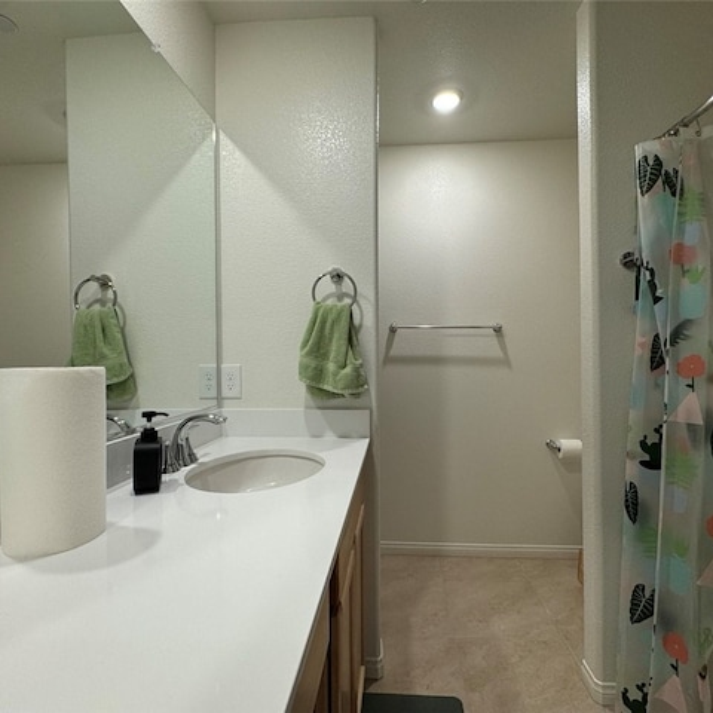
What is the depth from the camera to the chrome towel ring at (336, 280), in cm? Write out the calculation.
Edge pixels: (310, 290), (358, 290)
Actual size across the line of sight ≈ 17.9 cm
Apparent size = 358 - 310 = 48 px
Focal length ≈ 390 px
Distance = focal length · actual size / apparent size = 390 · 17.9 / 48 = 145.4 cm
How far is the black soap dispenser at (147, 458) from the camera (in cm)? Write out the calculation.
Edge pixels: (150, 410), (146, 495)
Actual size across the line of sight ≈ 19.1 cm
Apparent size = √((150 - 146)² + (495 - 410)²) = 85 px
Distance = focal length · actual size / apparent size = 390 · 19.1 / 85 = 87.6 cm
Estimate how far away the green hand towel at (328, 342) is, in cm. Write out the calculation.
Edge pixels: (319, 300), (336, 397)
Actual size across the line of sight ≈ 35.7 cm
Apparent size = √((336 - 319)² + (397 - 300)²) = 98 px
Distance = focal length · actual size / apparent size = 390 · 35.7 / 98 = 142.1 cm
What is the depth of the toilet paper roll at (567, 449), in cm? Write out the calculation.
Edge pixels: (549, 446), (582, 446)
Actual size across the line of sight ≈ 17.4 cm
Apparent size = 582 - 549 = 33 px
Distance = focal length · actual size / apparent size = 390 · 17.4 / 33 = 205.6 cm
